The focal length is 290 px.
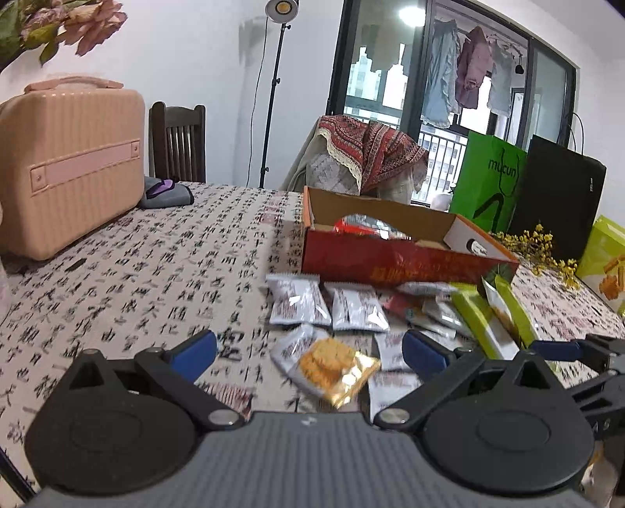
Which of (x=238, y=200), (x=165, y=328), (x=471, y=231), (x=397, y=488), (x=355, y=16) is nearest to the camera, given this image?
(x=397, y=488)

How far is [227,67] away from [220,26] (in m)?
0.283

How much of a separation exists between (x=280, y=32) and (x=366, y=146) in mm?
1028

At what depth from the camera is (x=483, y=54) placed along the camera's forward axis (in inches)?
76.20

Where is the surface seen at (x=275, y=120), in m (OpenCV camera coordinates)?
(-0.219, -0.878, 1.678)

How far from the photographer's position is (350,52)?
65.77 inches

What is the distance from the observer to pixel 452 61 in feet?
6.689

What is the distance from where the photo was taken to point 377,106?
8.172ft

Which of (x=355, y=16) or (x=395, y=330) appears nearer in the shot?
(x=395, y=330)

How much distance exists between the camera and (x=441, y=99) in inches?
86.80

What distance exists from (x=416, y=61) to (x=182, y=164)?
1.830 m

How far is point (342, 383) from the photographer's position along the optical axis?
0.685 ft

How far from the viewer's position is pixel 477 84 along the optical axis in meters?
2.123

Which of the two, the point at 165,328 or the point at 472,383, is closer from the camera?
the point at 472,383

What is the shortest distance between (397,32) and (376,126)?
1.369 meters

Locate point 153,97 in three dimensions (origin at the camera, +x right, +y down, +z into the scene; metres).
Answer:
(-0.491, -0.510, 0.716)

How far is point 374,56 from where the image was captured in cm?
219.5

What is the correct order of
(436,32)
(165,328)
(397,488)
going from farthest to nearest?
(436,32) > (165,328) > (397,488)

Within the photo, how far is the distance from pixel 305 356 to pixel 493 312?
23.7 centimetres

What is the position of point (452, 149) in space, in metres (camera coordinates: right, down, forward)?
(1.950, -1.517, 3.446)

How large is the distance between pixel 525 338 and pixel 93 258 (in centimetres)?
56.3

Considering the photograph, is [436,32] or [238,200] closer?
[238,200]

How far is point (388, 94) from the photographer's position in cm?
244.3
